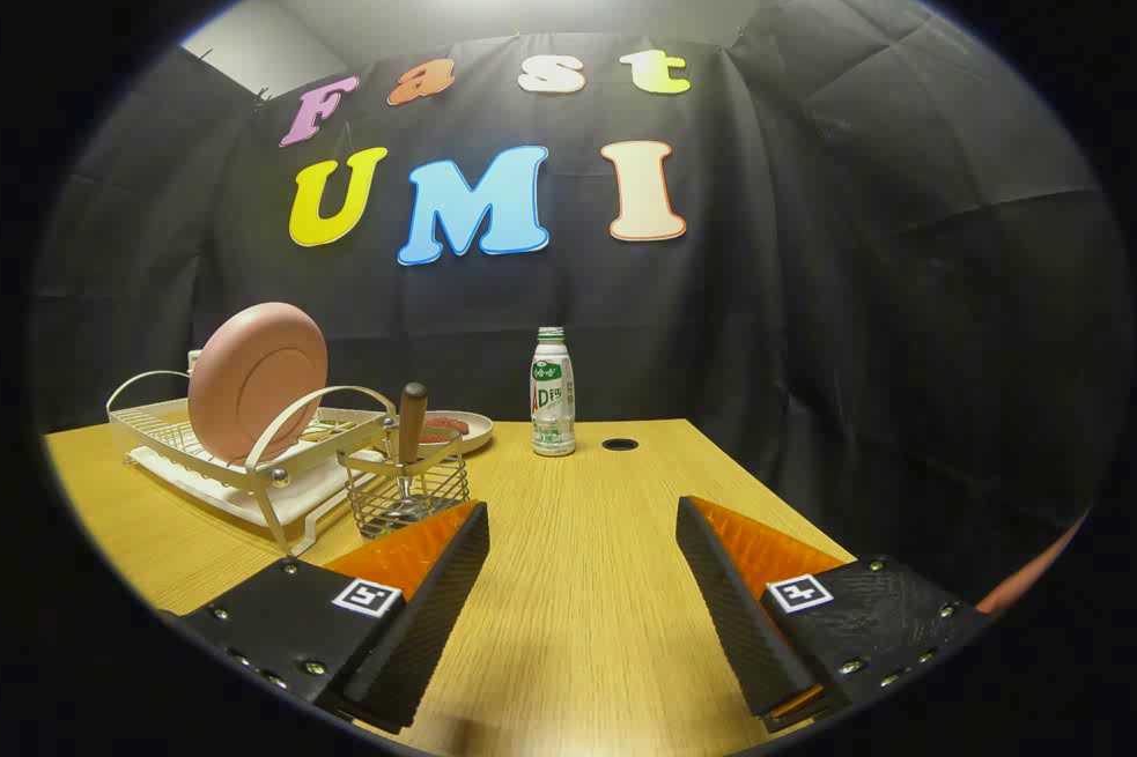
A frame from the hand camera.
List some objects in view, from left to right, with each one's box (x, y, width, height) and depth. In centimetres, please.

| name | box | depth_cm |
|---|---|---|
| colorful foam letter | [289, 147, 98, 99] | 72.4 |
| brown handled utensil | [396, 381, 32, 141] | 17.7 |
| colorful foam letter | [398, 146, 151, 120] | 73.7 |
| white green bottle | [530, 327, 45, 130] | 49.7 |
| colorful foam letter | [600, 141, 86, 101] | 73.8 |

